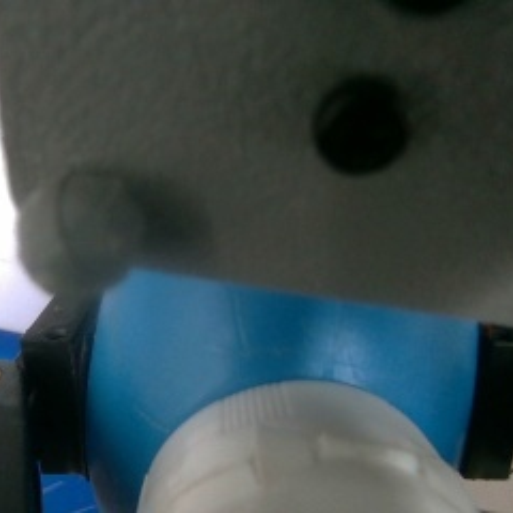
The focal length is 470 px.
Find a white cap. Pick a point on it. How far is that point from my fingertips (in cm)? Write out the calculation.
Where the fingertips would meet: pixel (247, 287), depth ~ 11.4 cm
White cap: pixel (300, 445), depth ~ 5.4 cm
Forward = object depth - fingertip depth = 5.4 - 11.4 = -6.0 cm
Right of the fingertips ~ 0.1 cm
Down from the fingertips ~ 1.5 cm
Straight-line distance = sqrt(forward**2 + right**2 + down**2) = sqrt((-6.0)**2 + 0.1**2 + 1.5**2) = 6.2 cm
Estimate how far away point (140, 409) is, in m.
0.07
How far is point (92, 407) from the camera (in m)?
0.07
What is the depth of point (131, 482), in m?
0.07
